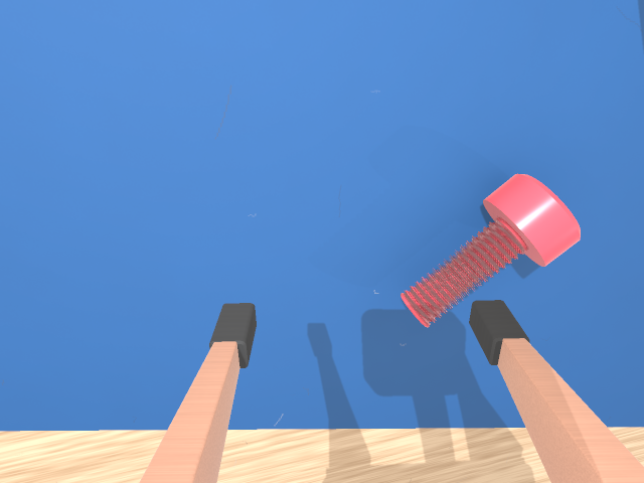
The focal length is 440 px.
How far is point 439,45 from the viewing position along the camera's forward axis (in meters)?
0.17

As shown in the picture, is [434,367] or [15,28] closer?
[15,28]

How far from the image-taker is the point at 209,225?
0.19 m

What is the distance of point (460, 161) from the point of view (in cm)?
19.6

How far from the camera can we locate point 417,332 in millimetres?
232

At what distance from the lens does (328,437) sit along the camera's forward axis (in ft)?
0.84

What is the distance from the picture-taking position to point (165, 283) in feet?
0.65

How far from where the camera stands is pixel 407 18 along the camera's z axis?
169 mm

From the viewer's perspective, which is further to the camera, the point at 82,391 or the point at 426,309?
the point at 82,391

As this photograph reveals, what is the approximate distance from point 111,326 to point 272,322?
0.242ft

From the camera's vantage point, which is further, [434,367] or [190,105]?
[434,367]

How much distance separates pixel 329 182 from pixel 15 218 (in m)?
0.13

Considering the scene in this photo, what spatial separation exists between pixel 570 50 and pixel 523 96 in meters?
0.02

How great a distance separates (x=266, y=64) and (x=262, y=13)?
0.02m

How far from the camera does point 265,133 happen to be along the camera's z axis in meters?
0.18

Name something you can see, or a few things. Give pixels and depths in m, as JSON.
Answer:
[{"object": "bolt", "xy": [511, 233], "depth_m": 0.186}]

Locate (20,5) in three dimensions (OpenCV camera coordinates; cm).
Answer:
(-10.1, -7.9, 14.9)

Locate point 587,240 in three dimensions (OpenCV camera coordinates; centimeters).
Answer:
(13.4, 0.0, 22.5)
